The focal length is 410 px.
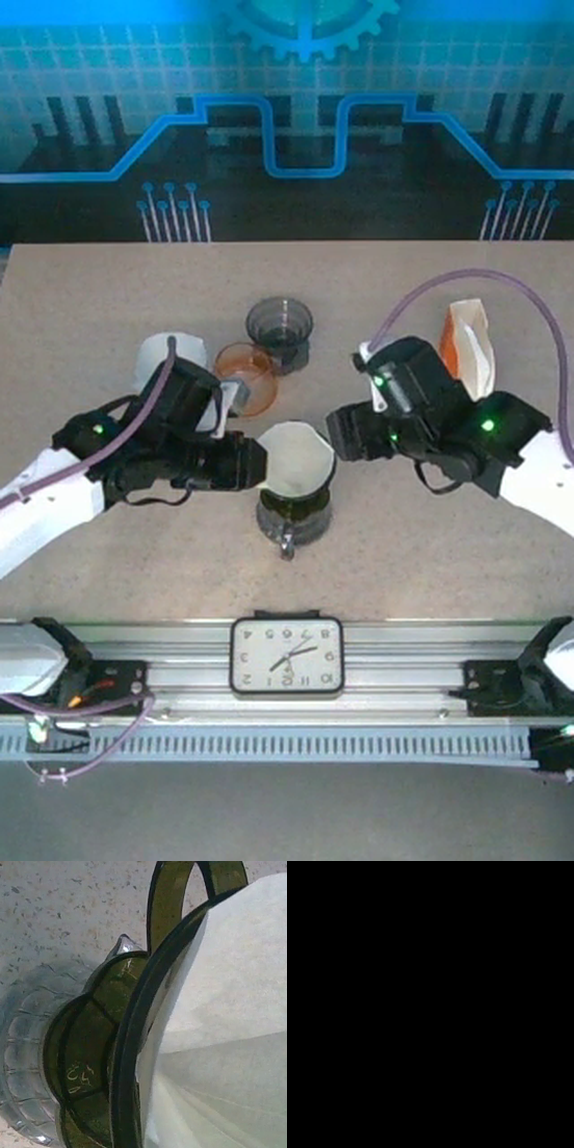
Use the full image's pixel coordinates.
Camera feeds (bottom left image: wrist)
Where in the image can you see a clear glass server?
[20, 1064]

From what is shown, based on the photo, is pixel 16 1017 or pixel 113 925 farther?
pixel 113 925

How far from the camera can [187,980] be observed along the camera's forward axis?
0.095m

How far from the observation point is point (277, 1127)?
0.108 m

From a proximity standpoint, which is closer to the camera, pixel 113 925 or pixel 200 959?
pixel 200 959

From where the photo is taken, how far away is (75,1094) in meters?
0.150

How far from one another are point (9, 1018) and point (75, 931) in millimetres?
69

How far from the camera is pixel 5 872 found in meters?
0.241

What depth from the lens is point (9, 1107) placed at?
0.230 metres

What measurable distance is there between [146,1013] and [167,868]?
0.052 metres

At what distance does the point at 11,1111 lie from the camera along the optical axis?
23.0 cm

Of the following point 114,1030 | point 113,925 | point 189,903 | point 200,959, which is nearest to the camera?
point 200,959

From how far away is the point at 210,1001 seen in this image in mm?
99

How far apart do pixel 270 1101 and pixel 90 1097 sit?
0.070 m

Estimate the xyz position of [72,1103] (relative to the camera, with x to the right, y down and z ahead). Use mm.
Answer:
(-27, 37, 149)

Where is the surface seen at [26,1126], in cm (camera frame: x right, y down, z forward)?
(-6.8, 7.1, 22.9)

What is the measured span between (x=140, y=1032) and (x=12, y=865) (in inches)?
7.66

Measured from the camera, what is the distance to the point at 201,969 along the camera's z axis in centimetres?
9.5
